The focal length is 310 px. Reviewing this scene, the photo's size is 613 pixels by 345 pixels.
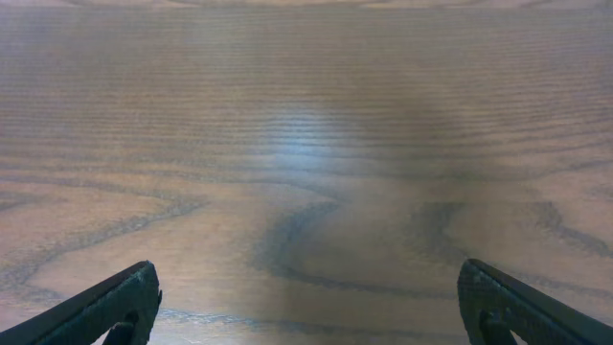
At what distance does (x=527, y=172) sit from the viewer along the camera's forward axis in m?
0.201

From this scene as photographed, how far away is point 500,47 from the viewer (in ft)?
0.817

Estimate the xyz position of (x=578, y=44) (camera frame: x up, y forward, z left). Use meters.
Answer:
(0.103, 0.251, -0.223)

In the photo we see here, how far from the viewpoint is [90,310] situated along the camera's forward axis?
0.067 metres

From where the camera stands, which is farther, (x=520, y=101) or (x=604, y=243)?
(x=520, y=101)

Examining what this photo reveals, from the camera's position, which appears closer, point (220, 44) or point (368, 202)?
point (368, 202)

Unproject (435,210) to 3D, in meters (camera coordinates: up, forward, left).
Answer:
(-0.024, 0.190, -0.081)

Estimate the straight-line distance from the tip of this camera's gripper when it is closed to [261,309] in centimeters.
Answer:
8.4

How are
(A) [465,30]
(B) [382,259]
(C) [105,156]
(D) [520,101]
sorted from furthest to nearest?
1. (A) [465,30]
2. (D) [520,101]
3. (C) [105,156]
4. (B) [382,259]

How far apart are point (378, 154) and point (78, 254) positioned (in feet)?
0.627

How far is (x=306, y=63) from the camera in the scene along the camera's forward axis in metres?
0.240

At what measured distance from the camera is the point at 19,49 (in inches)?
9.62

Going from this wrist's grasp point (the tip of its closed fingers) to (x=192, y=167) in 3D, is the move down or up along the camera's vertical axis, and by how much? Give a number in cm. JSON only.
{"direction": "up", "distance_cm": 3.7}

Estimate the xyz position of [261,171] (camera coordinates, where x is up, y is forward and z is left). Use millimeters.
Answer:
(0, 201, 27)

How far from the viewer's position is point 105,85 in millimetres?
229

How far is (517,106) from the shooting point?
8.81 inches

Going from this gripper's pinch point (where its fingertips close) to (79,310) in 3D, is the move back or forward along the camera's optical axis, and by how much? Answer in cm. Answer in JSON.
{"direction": "back", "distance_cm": 3.0}

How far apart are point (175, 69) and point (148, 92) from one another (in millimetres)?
27

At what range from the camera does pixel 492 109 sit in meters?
0.222

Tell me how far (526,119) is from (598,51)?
4.00 inches

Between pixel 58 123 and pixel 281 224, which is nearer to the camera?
pixel 281 224

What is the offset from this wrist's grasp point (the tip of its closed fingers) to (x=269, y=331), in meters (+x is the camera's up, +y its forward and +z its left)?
(-0.049, 0.067, 0.018)

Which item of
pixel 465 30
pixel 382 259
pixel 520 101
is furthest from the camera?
pixel 465 30

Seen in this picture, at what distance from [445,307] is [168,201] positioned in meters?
0.171

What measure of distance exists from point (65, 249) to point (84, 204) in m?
0.028

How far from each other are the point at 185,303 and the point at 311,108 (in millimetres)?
146

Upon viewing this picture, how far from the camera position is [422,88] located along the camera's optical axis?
230 millimetres
